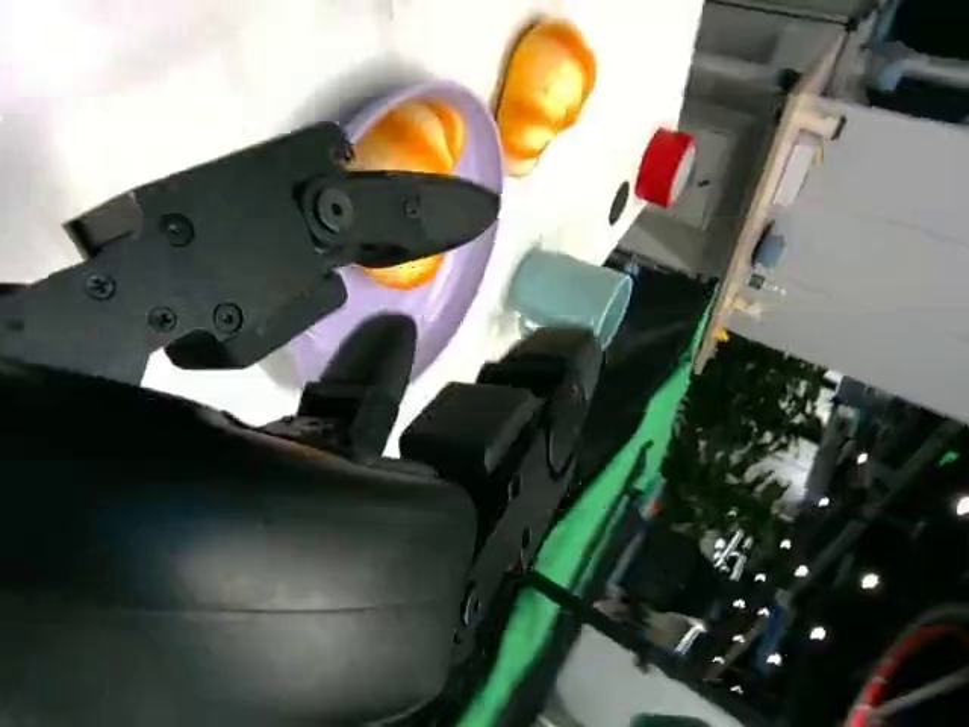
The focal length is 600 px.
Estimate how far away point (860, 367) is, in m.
2.613
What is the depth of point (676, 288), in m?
1.235
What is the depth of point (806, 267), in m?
2.391
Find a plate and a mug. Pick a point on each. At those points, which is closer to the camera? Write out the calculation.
Plate: at (462, 265), depth ≈ 42.9 cm
Mug: at (568, 296), depth ≈ 54.1 cm
Depths: 42.9 < 54.1
Answer: plate
